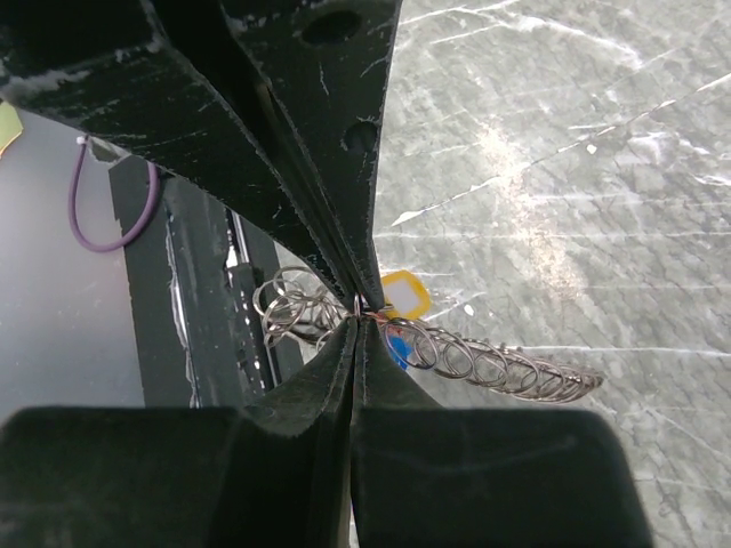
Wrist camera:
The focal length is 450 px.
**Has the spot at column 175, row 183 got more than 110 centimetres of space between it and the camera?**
No.

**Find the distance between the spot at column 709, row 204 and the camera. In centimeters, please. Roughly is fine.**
28

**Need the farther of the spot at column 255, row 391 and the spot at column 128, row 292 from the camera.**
spot at column 128, row 292

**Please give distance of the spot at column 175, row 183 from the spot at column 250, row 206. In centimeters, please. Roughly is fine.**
38

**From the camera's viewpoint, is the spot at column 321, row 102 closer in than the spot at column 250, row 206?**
Yes.

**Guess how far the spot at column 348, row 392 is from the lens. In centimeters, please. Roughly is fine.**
9

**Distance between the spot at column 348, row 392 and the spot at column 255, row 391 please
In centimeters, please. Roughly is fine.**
29

